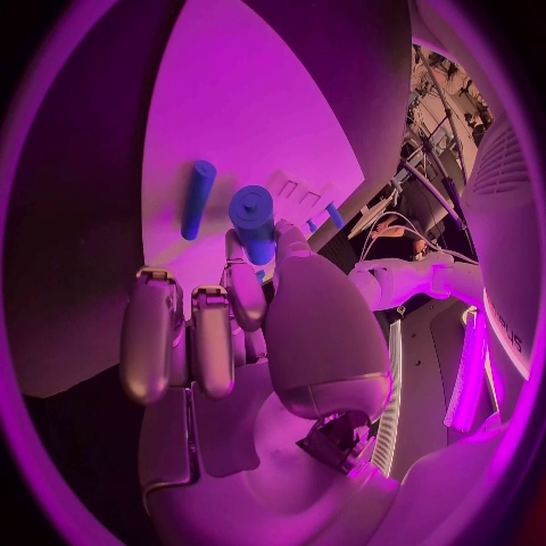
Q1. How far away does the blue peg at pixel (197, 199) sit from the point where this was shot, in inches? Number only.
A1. 3.3

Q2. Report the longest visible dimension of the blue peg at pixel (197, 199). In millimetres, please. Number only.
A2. 48

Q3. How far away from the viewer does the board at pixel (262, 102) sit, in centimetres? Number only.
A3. 7.2

